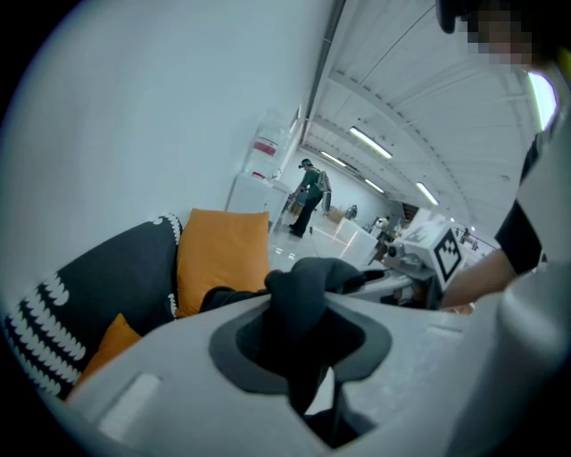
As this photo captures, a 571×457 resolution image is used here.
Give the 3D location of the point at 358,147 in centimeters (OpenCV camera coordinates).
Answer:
(202.3, -245.8, 351.7)

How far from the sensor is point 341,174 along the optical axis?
17.621 feet

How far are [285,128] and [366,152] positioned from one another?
149.01 inches

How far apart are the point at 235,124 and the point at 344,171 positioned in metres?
5.669

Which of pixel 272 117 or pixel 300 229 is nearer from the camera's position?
pixel 272 117

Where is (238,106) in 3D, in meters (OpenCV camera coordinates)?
(-0.286, -0.655, 0.552)

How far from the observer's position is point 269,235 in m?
2.394

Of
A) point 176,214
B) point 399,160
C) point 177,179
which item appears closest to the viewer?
point 177,179

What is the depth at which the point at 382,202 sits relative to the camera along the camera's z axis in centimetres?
546.4

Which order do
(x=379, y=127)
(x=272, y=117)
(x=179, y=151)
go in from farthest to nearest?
(x=379, y=127) > (x=272, y=117) > (x=179, y=151)

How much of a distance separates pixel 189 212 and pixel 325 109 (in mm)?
3918

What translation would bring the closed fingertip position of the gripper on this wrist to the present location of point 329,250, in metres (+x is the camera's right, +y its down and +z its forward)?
(0.903, 0.484, 3.045)

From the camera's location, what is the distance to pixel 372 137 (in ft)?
9.587

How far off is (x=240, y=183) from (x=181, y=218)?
597 mm

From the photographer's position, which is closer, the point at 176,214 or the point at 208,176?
the point at 176,214

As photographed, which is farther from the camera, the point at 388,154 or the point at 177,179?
the point at 388,154

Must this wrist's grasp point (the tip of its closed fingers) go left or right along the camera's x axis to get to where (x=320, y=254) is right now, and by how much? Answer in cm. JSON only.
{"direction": "right", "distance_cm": 58.6}

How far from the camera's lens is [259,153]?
1006mm

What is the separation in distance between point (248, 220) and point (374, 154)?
466.5cm

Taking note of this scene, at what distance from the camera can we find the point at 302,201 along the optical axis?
4158 millimetres

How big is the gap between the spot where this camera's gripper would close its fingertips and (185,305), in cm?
50.9

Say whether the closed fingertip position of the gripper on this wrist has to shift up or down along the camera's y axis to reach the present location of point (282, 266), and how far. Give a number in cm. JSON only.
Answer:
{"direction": "down", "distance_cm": 47.5}

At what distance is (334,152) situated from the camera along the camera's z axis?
16.631ft

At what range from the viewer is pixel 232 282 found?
1.456 feet

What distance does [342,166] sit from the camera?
5.301 m

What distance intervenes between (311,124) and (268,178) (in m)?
4.094

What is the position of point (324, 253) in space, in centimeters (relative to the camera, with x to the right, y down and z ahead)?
(71.0, 54.6, 287.1)
